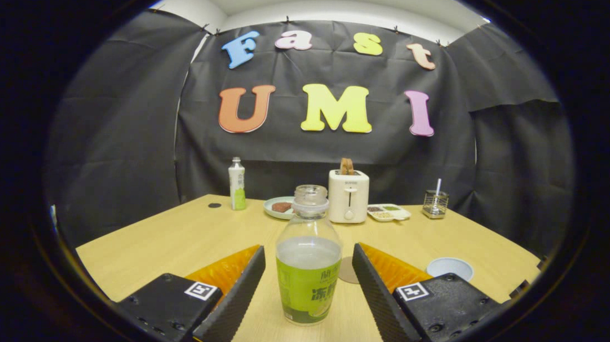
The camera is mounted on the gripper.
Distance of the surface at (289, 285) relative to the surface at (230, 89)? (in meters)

Approx. 1.073 m

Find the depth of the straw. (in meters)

Approx. 0.573 m

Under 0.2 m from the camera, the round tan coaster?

No

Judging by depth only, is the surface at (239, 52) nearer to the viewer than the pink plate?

Not in this picture

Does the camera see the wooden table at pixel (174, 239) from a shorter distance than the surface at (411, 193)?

Yes

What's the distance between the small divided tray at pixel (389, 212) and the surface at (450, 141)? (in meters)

Approx. 0.669 m

